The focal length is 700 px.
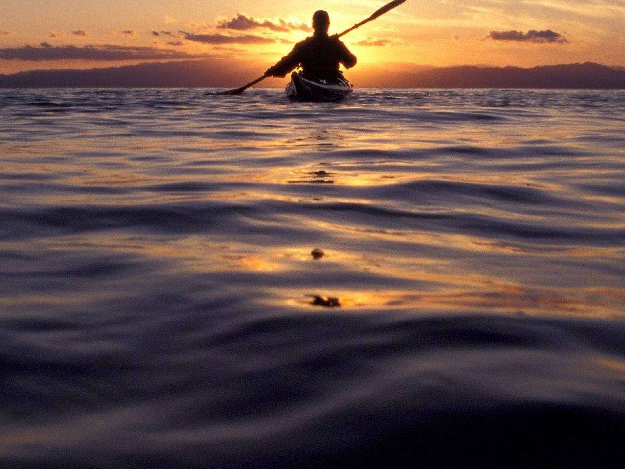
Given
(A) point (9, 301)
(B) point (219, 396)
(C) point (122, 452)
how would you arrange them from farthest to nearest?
1. (A) point (9, 301)
2. (B) point (219, 396)
3. (C) point (122, 452)

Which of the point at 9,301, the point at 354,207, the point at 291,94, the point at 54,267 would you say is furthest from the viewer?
the point at 291,94

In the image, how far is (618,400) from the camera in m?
1.55

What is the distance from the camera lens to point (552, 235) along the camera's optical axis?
11.2 ft

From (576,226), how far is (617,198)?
1.07 m

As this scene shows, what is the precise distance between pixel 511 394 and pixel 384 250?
1530 millimetres

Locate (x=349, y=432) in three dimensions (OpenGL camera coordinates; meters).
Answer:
(0.07, -0.40, -1.42)

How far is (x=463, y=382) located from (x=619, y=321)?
774mm

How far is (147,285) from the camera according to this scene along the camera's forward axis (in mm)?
2509

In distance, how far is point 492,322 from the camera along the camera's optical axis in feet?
6.91

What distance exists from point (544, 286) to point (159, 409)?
154 centimetres

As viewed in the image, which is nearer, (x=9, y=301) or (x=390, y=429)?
(x=390, y=429)

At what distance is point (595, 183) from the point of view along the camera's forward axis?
5164 millimetres

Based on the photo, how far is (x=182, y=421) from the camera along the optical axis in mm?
1468

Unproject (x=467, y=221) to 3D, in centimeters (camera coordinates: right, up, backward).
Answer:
(82, 7, -374)

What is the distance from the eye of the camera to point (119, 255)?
2972 mm

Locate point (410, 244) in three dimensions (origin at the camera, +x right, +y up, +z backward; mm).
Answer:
(446, -48, -3207)

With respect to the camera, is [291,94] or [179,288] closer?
[179,288]

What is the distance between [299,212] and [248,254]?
965mm

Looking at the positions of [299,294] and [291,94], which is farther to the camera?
[291,94]

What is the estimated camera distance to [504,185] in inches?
197

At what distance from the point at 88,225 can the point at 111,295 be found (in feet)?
4.32

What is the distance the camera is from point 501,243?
3.25 metres
